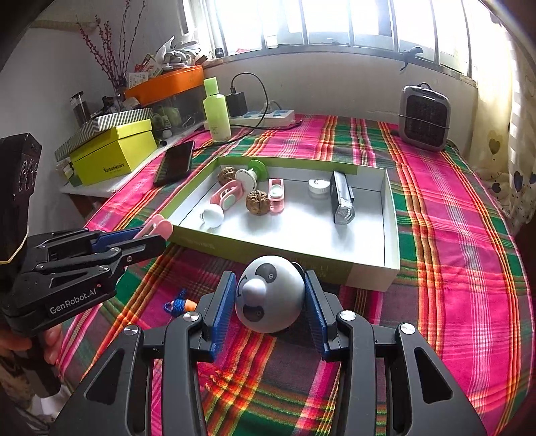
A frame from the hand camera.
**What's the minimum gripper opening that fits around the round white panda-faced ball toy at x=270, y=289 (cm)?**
Around 3.8cm

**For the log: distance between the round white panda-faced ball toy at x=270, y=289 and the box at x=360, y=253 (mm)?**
Around 116mm

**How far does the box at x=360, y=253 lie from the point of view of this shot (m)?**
Around 0.181m

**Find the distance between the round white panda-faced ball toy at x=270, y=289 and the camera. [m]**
Around 0.104m

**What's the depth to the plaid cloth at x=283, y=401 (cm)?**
Around 10.3cm

